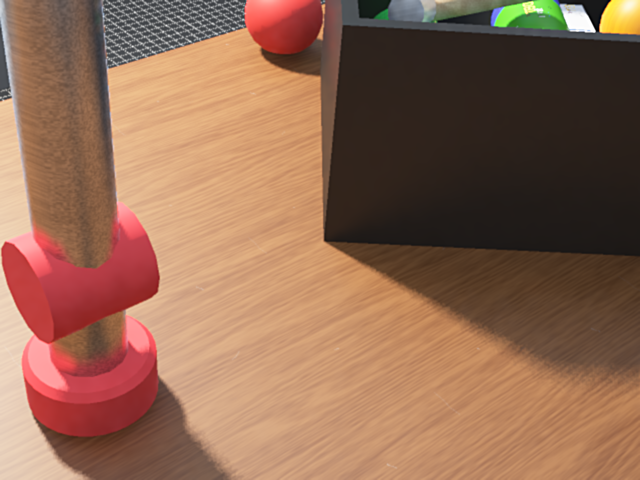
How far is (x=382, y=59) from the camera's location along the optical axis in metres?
0.619

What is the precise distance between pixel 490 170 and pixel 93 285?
0.298 meters

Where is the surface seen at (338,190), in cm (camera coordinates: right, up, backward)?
(1.3, 3.4, -68.1)

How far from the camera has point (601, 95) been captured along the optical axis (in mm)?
636

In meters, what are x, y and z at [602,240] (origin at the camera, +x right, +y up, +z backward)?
(0.204, 0.000, -0.710)

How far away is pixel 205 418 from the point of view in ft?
1.870

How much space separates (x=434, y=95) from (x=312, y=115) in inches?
8.91

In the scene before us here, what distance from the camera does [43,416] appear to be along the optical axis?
548 millimetres

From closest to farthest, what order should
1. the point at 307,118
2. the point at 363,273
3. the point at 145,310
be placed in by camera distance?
the point at 145,310 → the point at 363,273 → the point at 307,118

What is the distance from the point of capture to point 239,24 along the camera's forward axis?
2.403 meters

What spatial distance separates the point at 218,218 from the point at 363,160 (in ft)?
0.408

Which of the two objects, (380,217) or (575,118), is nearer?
(575,118)

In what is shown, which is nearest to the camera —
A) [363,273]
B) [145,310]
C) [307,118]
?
[145,310]

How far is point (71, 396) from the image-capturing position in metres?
0.532

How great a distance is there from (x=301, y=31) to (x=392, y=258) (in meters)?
0.290

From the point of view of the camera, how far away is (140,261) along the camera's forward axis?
512 millimetres

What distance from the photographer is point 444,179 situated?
0.676m

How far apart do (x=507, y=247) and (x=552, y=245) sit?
1.28 inches

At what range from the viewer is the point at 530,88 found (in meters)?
0.632

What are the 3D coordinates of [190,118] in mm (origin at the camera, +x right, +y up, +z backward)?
(-109, 103, -829)

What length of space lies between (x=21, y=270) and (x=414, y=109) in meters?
0.276

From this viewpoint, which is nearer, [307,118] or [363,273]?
[363,273]

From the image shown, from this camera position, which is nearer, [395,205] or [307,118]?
[395,205]
